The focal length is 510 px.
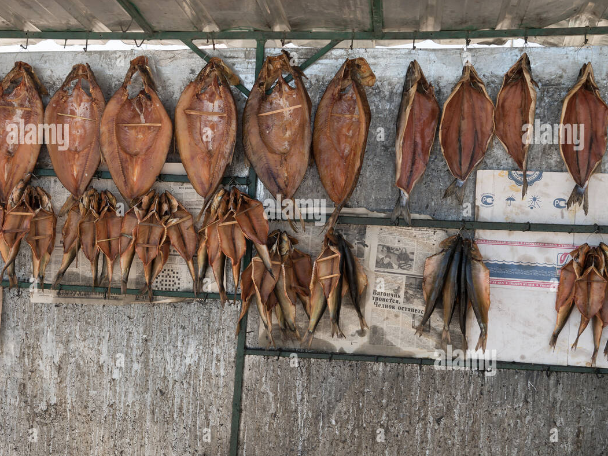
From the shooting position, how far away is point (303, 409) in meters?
3.37

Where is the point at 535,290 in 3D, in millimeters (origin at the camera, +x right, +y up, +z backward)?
(1467, -395, -3247)

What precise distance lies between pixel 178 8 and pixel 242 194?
1261 millimetres

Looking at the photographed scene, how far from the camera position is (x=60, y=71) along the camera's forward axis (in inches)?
146

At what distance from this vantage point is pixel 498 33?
131 inches

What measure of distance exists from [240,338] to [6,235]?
1.71 m

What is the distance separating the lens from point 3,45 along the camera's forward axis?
3820 millimetres

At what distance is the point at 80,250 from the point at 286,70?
190cm

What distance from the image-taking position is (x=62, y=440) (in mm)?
3538

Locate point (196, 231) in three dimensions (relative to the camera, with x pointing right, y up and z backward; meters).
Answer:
(-0.72, -0.02, -3.41)

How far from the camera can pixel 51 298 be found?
3562 mm

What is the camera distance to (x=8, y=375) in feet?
11.8

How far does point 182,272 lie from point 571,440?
8.93 ft

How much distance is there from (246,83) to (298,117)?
58 centimetres

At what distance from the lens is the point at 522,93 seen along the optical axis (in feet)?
10.5

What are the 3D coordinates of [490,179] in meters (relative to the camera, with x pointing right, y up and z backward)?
(1.21, 0.31, -3.31)

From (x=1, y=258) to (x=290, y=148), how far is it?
2.27 metres

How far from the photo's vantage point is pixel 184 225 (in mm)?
3350
